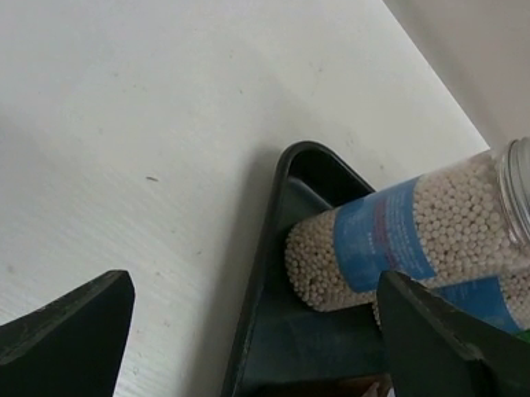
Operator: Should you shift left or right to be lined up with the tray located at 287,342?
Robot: Pretty sure it's right.
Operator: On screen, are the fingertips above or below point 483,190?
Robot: In the photo, the fingertips are below point 483,190.
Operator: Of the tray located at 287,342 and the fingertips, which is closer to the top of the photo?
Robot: The fingertips are nearer the top of the photo than the tray located at 287,342.
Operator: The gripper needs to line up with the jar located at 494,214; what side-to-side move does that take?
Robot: 10.3 cm to the right, more or less.
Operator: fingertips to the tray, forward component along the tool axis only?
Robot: 5.8 cm or so.
